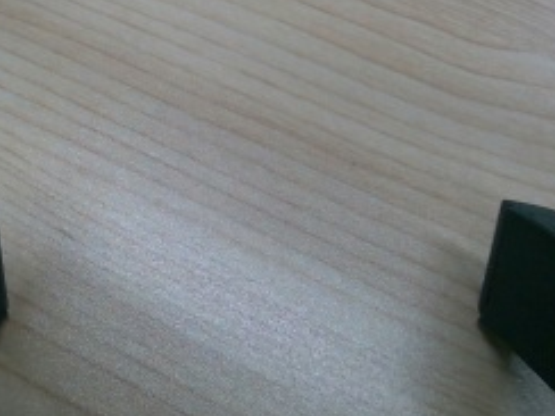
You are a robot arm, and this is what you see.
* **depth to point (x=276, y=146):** 117 mm
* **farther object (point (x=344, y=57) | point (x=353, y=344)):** Point (x=344, y=57)
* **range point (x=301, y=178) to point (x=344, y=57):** 37 mm
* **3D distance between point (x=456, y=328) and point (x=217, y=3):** 99 mm
